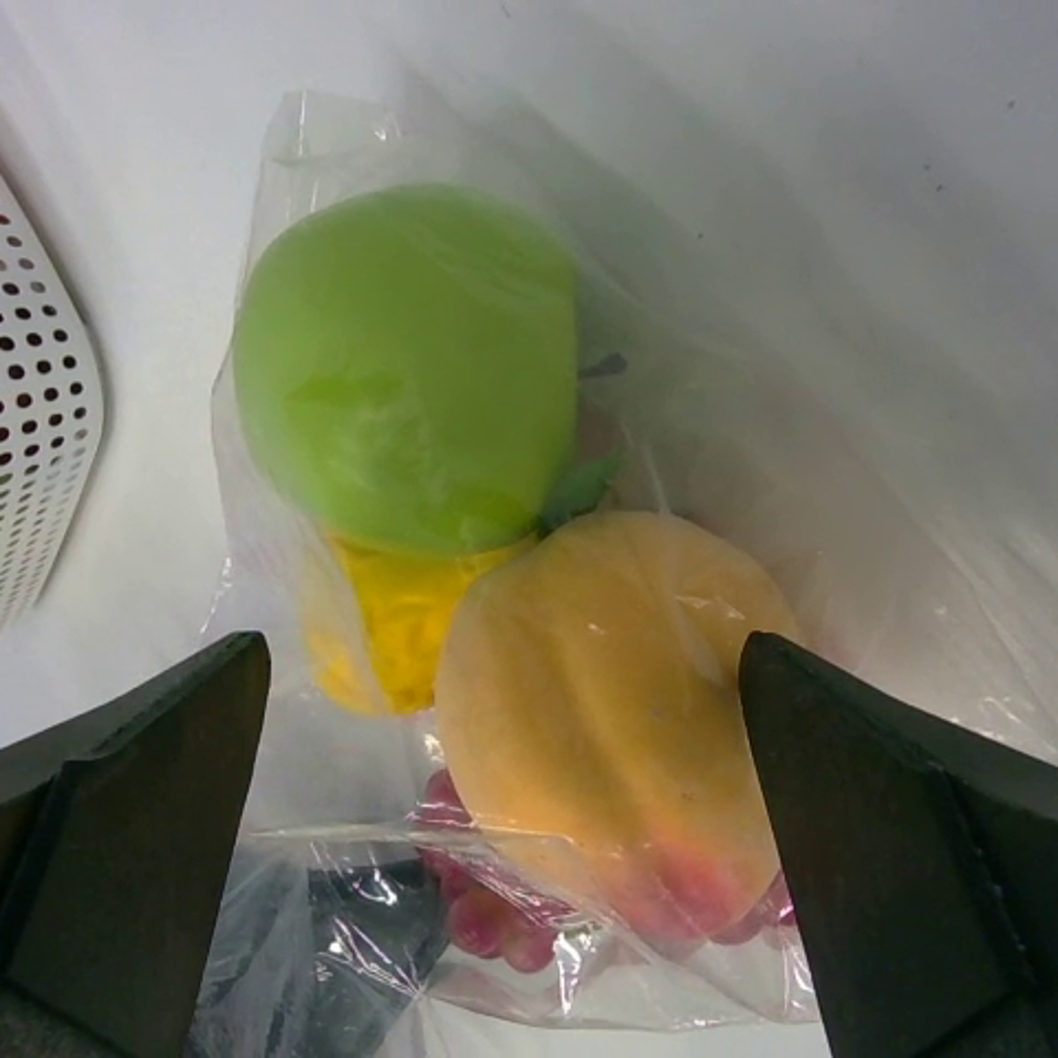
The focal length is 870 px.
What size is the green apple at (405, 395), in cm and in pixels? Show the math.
Real span ≈ 7.4 cm
Opposite edges: (405, 186), (405, 549)
Span in the image = 549 − 186 = 363 px
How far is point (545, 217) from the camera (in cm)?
20.8
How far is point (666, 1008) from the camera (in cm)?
25.9
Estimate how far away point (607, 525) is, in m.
0.172
